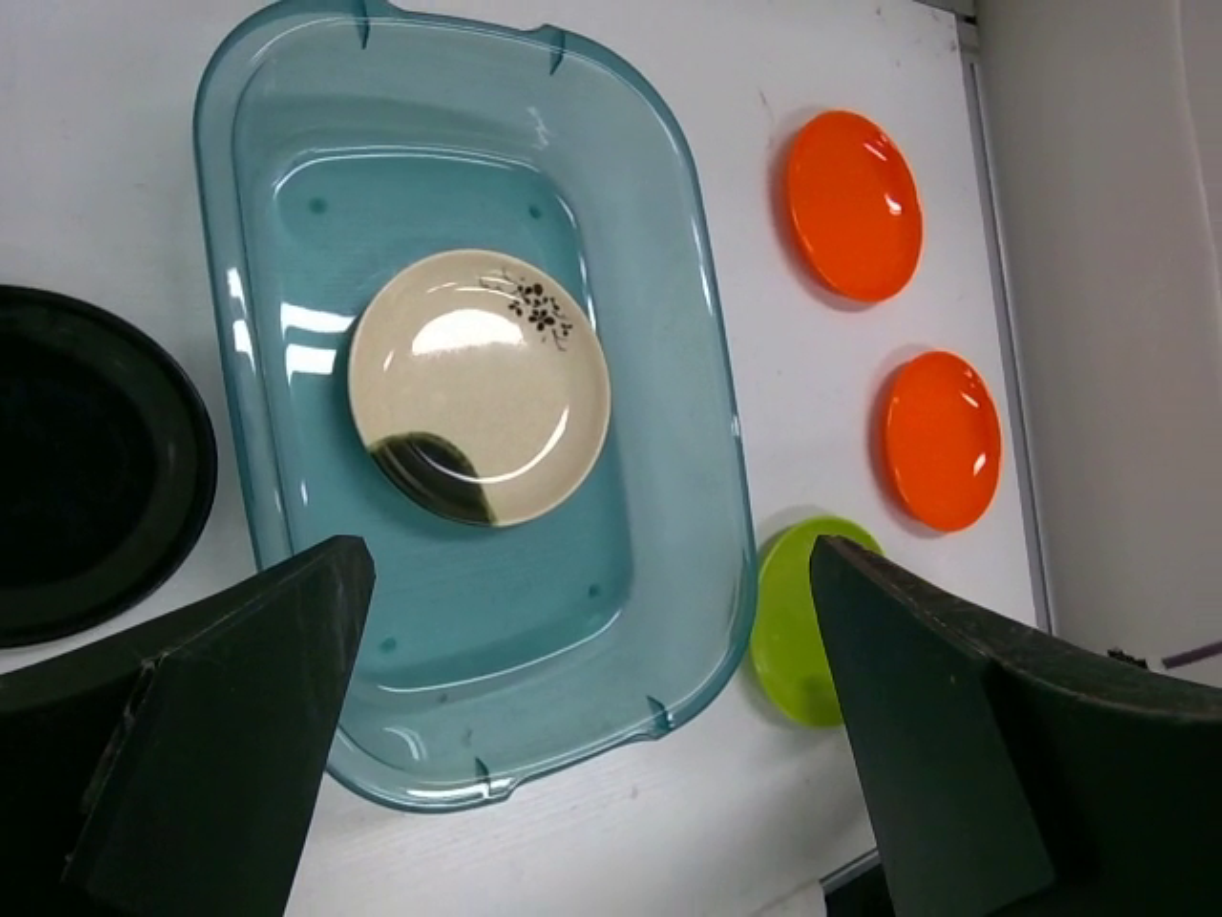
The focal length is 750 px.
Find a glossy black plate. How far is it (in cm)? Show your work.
Pixel: (107, 447)
Edges: (107, 314), (107, 618)
Size in pixels = 618 - 314 = 304 px
True size ≈ 13.1 cm
Distance from the camera = focal length · true size / size in pixels = 750 · 13.1 / 304 = 32.3 cm
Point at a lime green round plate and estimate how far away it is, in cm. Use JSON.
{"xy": [787, 644], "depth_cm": 52.6}
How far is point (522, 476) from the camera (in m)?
0.421
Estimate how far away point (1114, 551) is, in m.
0.702
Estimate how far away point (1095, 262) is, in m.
0.682
